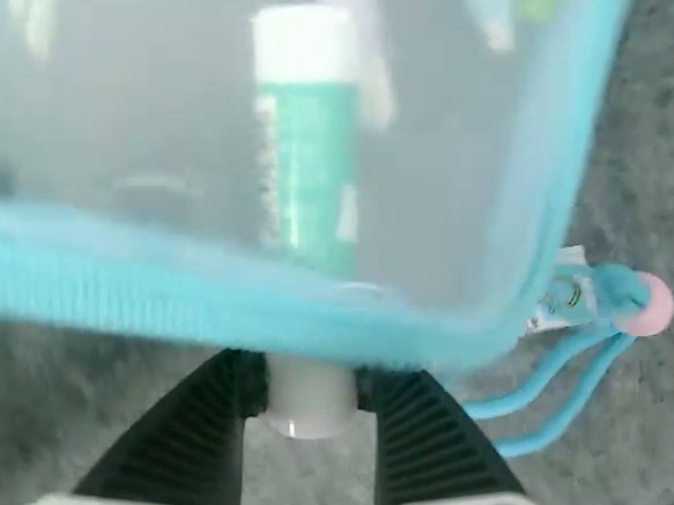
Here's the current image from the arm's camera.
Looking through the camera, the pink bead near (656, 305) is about 18.0 cm away.
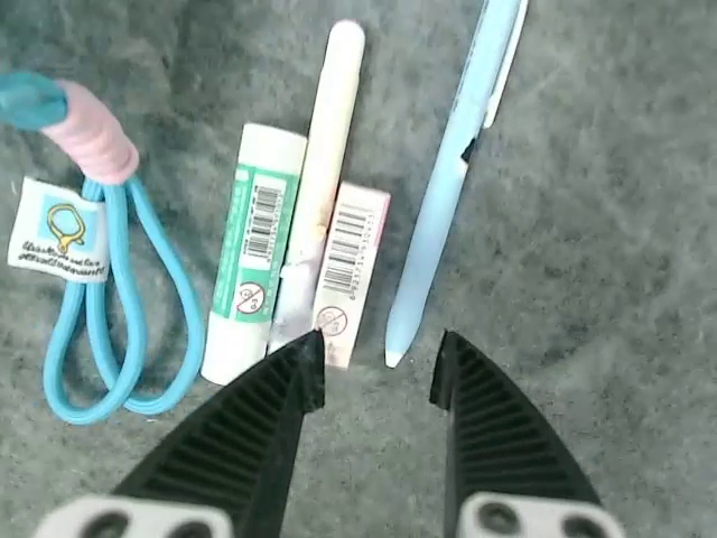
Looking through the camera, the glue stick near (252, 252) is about 15.5 cm away.
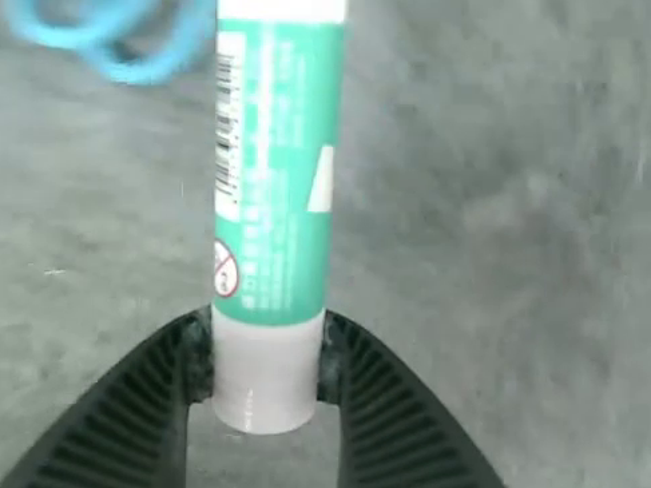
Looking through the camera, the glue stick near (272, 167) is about 10.3 cm away.
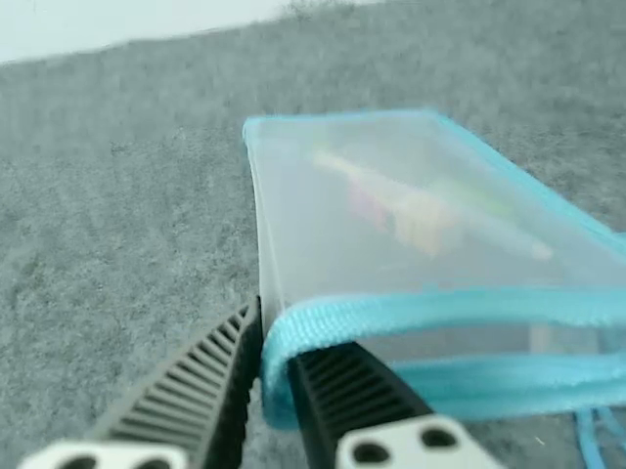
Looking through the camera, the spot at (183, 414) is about 8.3 cm away.
